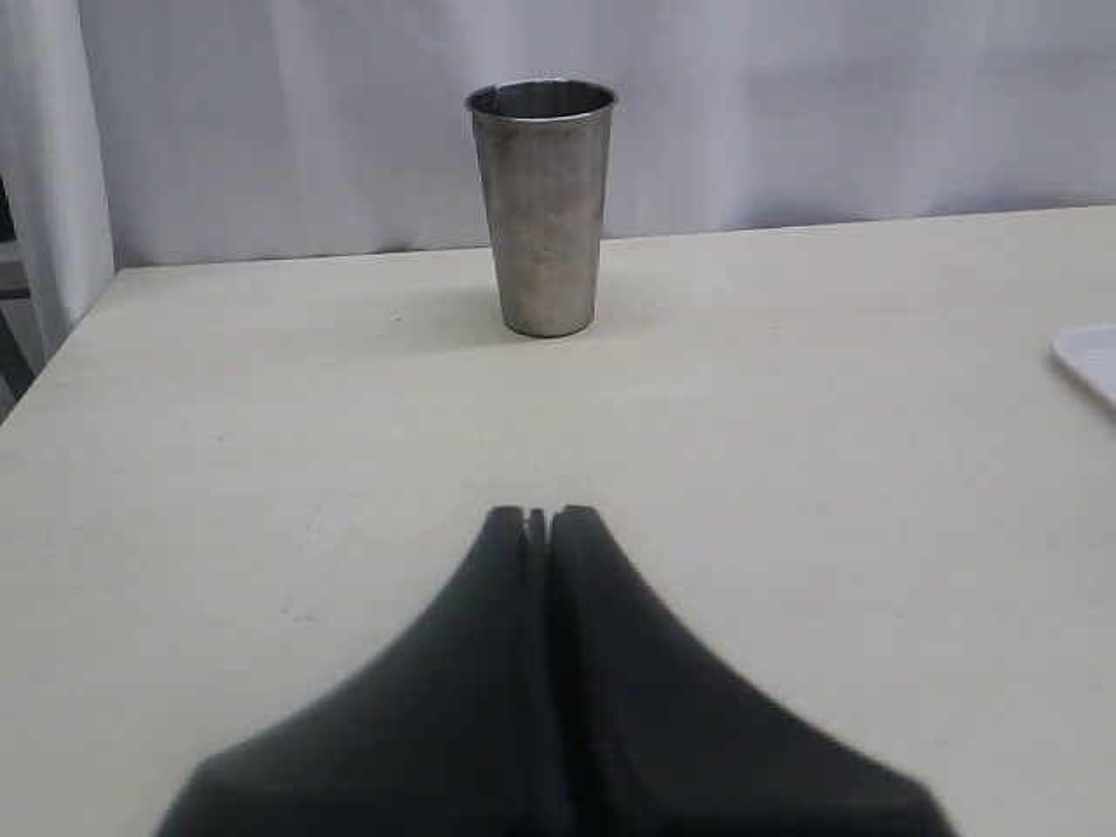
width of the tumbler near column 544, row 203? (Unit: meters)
About 0.071 meters.
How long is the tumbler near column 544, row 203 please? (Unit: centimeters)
About 15.9 centimeters.
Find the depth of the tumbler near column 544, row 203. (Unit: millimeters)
About 493 millimeters.
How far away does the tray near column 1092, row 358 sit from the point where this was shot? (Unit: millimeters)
About 504 millimeters.
